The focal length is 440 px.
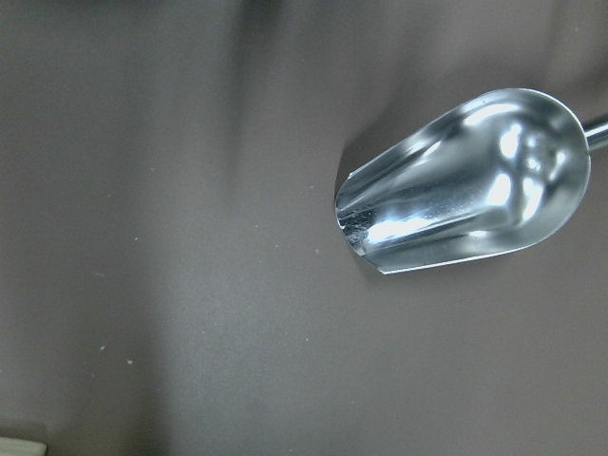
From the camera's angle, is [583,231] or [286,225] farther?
[583,231]

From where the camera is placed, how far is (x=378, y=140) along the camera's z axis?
28.2 cm

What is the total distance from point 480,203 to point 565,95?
102 millimetres

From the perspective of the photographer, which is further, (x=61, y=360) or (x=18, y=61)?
(x=61, y=360)

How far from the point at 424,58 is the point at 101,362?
284 mm

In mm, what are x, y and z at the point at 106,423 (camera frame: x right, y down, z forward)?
(-133, 132, 294)

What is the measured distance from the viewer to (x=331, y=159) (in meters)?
0.28

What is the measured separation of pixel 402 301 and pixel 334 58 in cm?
16.7

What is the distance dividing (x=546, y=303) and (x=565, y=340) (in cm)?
3.6

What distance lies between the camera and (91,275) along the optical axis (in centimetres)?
27.4

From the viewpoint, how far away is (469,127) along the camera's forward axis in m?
0.26

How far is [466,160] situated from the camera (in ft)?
0.87

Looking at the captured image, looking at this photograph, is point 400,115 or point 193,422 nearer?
point 400,115

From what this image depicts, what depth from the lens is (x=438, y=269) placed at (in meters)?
0.31

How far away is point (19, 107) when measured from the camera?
250mm

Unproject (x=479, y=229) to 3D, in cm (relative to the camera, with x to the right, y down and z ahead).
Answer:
(10.9, 0.2, 27.6)

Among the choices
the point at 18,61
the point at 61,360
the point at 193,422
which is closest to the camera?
the point at 18,61

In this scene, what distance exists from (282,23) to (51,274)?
20.7 cm

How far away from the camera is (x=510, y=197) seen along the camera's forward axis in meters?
0.27

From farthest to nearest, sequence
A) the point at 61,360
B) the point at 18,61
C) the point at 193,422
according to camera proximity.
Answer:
the point at 193,422 > the point at 61,360 > the point at 18,61

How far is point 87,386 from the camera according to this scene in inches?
11.32

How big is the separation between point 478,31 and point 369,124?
0.09 meters

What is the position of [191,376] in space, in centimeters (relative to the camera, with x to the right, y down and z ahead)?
(-7.7, 10.1, 29.6)
